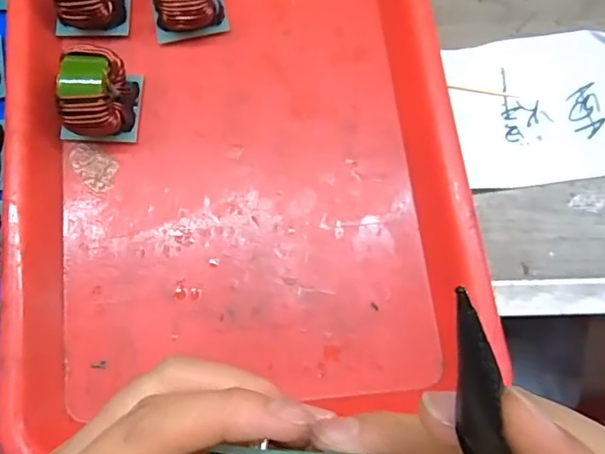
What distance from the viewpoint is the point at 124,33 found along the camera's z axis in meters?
0.326

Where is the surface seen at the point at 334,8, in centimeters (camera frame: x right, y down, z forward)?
(1.9, -14.5, 34.0)

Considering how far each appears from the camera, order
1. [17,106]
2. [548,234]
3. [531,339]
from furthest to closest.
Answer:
[531,339] → [548,234] → [17,106]

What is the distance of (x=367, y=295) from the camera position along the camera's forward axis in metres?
0.305

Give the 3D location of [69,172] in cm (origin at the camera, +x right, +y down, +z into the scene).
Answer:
(-14.5, -3.4, 30.9)

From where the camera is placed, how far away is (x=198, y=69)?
0.329 metres

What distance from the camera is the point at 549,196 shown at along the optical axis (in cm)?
32.7

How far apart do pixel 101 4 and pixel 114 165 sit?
0.322ft

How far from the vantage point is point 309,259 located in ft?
1.009

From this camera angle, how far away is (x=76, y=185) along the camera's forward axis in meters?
0.307

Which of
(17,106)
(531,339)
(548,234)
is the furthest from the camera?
(531,339)

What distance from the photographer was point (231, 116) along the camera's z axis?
1.062 feet

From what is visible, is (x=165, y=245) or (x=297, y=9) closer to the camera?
(x=165, y=245)

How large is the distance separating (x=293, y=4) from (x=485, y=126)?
14.6cm

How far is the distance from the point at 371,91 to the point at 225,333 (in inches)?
6.83

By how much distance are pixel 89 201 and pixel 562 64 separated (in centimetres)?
30.8

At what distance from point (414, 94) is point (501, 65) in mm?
75

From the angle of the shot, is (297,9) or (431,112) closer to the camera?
(431,112)

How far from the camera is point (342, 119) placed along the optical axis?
0.328m

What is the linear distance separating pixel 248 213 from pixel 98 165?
0.098m

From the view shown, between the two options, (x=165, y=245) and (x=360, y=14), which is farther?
(x=360, y=14)

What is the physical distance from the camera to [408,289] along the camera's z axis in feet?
1.001

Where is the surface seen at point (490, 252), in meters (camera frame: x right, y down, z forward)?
(0.107, 0.014, 0.318)
